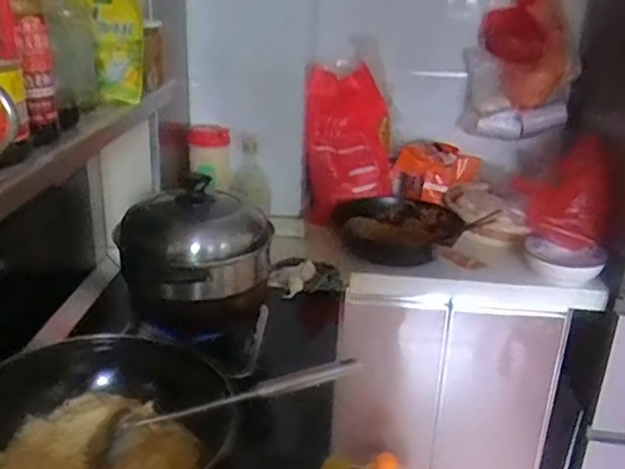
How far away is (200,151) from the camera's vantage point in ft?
5.182

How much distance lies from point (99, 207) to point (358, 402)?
3.505 ft

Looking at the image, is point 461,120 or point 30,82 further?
point 461,120

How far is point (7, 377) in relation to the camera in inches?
31.98

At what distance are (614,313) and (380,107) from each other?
78.4 cm

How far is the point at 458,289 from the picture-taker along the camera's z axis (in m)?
1.489

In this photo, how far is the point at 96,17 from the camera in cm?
104.7

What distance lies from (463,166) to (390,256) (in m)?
0.544

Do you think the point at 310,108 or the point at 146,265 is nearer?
the point at 146,265

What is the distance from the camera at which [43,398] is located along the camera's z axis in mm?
837

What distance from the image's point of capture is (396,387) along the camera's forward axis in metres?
2.191

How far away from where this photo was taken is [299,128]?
1828 millimetres

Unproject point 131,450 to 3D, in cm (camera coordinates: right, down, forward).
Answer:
(-22.2, 26.5, 80.1)

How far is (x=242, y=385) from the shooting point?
1.098 m

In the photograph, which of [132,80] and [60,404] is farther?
[132,80]

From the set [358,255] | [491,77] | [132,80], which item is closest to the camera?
[132,80]

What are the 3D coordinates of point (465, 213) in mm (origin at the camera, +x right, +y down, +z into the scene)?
(413, -56, 1766)

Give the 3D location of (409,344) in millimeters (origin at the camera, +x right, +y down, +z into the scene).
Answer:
(407, 463, 2749)

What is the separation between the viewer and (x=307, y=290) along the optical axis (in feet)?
4.676

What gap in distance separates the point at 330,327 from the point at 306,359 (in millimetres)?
85

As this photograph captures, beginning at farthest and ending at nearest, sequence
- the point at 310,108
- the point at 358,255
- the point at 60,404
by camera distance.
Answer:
the point at 310,108
the point at 358,255
the point at 60,404

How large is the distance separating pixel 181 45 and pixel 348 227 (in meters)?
0.588

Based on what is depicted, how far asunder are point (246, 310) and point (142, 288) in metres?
0.188
